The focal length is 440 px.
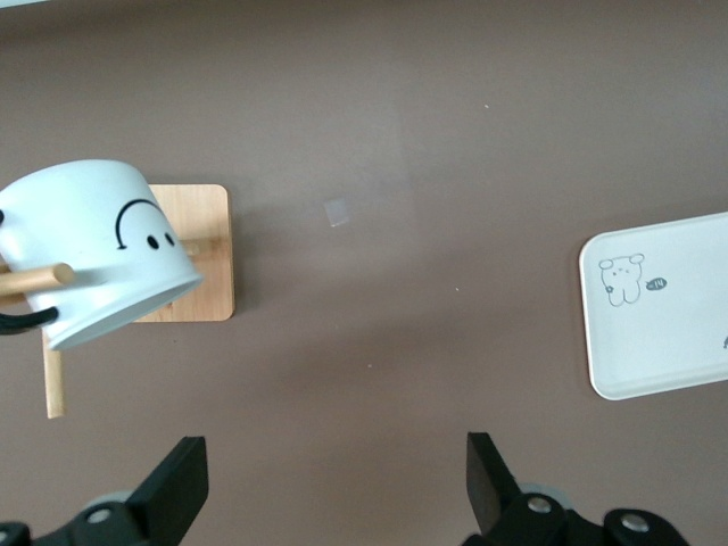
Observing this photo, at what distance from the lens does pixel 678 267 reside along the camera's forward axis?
560mm

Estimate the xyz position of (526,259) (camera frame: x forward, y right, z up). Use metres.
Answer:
(0.548, 0.197, 0.023)

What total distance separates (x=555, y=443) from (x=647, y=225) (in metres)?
0.304

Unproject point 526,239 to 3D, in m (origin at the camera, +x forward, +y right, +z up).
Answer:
(0.544, 0.196, 0.048)

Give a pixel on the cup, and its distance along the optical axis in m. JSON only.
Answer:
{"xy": [97, 267], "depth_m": 0.233}

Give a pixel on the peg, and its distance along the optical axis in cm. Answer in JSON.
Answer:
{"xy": [35, 278], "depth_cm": 19.5}

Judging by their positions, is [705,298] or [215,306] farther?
[705,298]

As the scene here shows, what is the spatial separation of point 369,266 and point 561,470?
37.8 centimetres

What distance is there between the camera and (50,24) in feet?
1.574

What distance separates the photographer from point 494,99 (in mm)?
520

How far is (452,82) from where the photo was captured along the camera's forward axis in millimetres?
515

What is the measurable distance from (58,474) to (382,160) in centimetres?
55.9

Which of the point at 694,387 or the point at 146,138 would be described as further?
the point at 694,387

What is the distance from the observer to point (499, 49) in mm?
513

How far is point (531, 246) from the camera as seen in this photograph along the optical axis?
54.6 centimetres

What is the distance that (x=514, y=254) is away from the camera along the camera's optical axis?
0.546 meters

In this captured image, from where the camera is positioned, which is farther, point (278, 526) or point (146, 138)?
point (278, 526)

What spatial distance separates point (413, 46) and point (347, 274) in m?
0.277

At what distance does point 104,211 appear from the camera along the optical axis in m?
0.241
